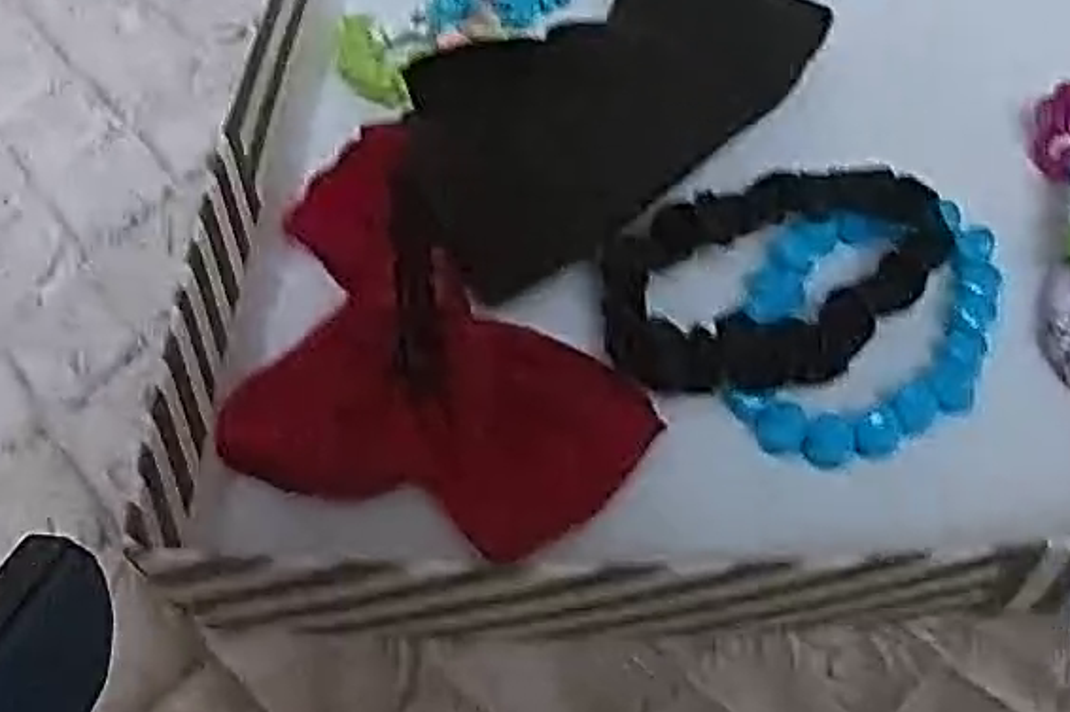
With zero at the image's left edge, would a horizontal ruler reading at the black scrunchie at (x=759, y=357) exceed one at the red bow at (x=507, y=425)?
Yes

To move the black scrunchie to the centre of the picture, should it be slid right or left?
Left

